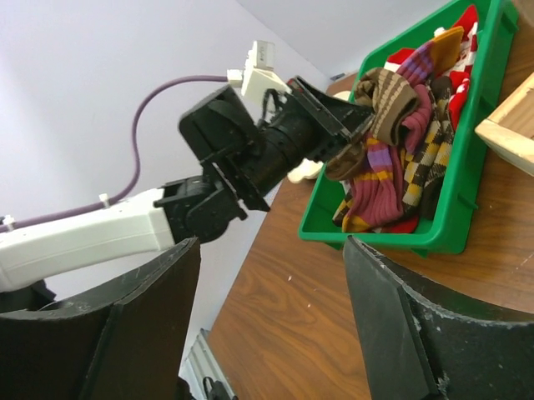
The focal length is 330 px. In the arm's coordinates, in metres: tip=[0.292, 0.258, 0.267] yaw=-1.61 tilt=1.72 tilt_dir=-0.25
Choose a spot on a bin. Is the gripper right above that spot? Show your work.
Bin: pixel (392, 226)
Where the gripper would land: right of the picture
Error right in the picture ≈ -0.034 m
Error up in the picture ≈ 0.199 m
Picture right, in the arm's axes = (cos(yaw), sin(yaw)) = (cos(-1.61), sin(-1.61)) = (-0.039, -0.999)
Picture up, in the arm's axes = (-sin(yaw), cos(yaw)) = (0.999, -0.039)
Move = error right * picture right + error up * picture up = -0.034 * (-0.039, -0.999) + 0.199 * (0.999, -0.039) = (0.200, 0.026) m
Goal = tip + move = (0.292, 0.258) + (0.200, 0.026) = (0.492, 0.284) m
Length of the move = sqrt(0.200^2 + 0.026^2) = 0.202 m
Lined up (within 0.02 m)? 0.202 >= 0.02, so no
